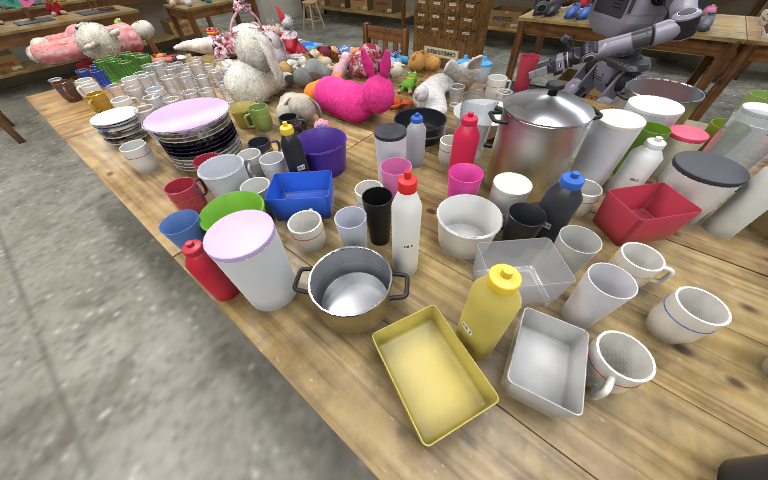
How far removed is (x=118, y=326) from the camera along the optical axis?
1477 millimetres

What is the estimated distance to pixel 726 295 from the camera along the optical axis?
61.7cm

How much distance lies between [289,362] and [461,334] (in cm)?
33.9

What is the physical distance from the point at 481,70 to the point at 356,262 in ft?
4.295

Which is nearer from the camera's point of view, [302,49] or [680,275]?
[680,275]

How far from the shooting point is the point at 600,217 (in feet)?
2.455

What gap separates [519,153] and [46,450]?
2.050m

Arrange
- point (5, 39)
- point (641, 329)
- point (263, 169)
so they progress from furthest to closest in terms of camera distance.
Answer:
point (5, 39) → point (263, 169) → point (641, 329)

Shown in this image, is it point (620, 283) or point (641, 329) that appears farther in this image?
point (641, 329)

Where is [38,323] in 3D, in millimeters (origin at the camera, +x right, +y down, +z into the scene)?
(-1851, 447, 1507)

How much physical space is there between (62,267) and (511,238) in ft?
8.433

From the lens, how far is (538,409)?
0.475 metres

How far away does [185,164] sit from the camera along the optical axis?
0.980 metres

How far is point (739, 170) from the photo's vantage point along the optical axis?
68.1 centimetres

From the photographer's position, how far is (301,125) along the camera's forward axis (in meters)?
1.239

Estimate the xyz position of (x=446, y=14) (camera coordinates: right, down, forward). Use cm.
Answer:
(73.5, -265.2, 330.6)

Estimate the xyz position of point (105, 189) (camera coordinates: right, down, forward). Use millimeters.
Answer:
(-2284, -414, 2306)

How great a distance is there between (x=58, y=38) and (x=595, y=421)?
131.12 inches

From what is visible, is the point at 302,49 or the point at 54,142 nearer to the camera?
the point at 302,49

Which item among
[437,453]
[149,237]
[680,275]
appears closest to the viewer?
[437,453]

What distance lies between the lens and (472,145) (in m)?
0.807

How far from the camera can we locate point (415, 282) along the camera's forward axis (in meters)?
0.670

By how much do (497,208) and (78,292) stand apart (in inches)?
90.12
